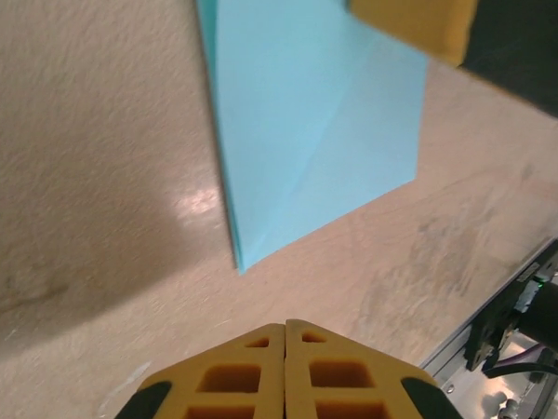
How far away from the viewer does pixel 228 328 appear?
0.425 feet

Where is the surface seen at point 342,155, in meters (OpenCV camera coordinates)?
(0.024, -0.020, 0.134)

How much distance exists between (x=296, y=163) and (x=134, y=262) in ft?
0.191

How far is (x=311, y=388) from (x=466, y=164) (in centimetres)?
18.2

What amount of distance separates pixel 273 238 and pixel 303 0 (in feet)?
0.244

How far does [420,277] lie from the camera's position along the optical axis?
0.219m

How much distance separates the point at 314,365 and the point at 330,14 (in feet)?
0.315

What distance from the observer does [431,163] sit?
0.177 meters

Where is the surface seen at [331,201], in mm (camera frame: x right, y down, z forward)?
(20, -3, 140)

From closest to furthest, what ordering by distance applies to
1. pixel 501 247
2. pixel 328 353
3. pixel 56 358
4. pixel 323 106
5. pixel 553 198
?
pixel 328 353, pixel 56 358, pixel 323 106, pixel 501 247, pixel 553 198

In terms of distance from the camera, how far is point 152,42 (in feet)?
0.262

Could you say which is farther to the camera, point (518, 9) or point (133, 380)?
point (133, 380)

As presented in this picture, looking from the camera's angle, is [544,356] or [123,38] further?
[544,356]

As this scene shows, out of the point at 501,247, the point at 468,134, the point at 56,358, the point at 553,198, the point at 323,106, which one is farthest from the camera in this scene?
the point at 553,198

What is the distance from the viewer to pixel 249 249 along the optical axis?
121 mm

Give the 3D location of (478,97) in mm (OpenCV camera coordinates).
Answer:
(102, -57, 183)

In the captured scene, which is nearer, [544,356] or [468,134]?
[468,134]

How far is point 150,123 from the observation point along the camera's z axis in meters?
0.086

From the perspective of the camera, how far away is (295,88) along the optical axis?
4.30 inches

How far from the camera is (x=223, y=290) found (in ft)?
0.398

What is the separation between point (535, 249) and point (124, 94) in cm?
43.9

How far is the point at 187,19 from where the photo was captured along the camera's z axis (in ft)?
0.272

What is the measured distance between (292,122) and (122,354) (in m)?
0.086
